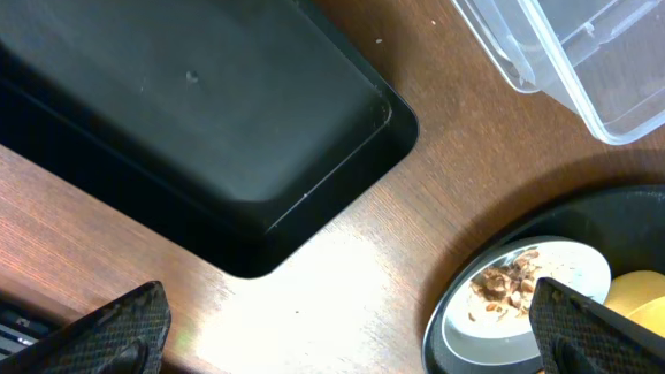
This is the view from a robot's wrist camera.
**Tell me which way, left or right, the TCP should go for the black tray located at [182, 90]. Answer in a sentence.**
Aligning the TCP with the black tray located at [182, 90] requires a shift to the left.

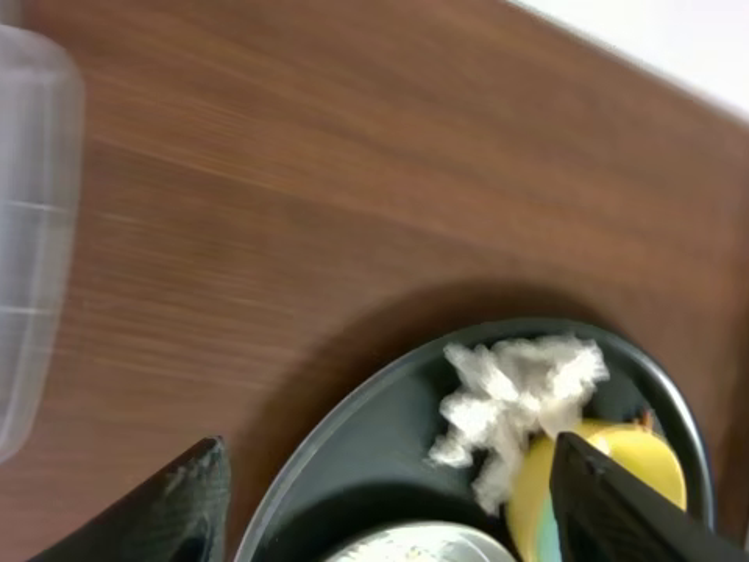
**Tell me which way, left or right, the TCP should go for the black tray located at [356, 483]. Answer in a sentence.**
Aligning the TCP with the black tray located at [356, 483] requires a shift to the left.

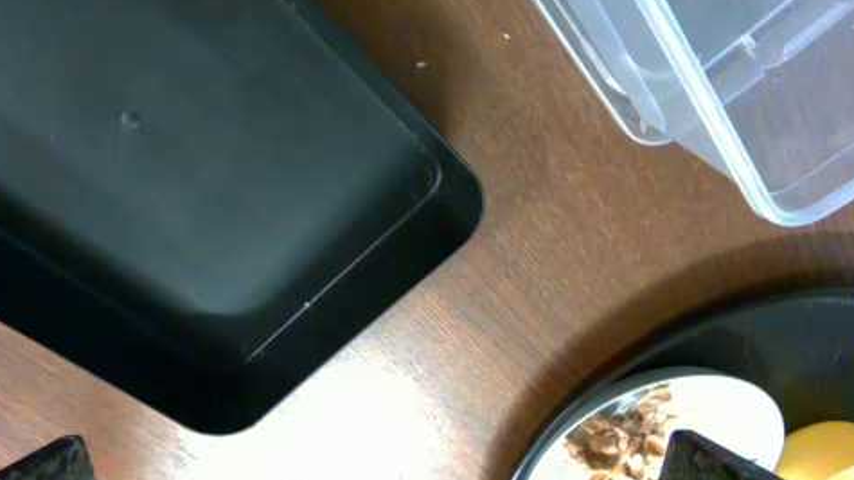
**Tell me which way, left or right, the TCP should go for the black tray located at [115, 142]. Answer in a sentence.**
Aligning the TCP with the black tray located at [115, 142] requires a shift to the left.

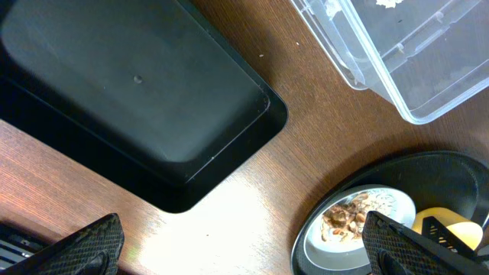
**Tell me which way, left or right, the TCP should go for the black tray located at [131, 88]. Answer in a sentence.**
Aligning the TCP with the black tray located at [131, 88] requires a shift to the left.

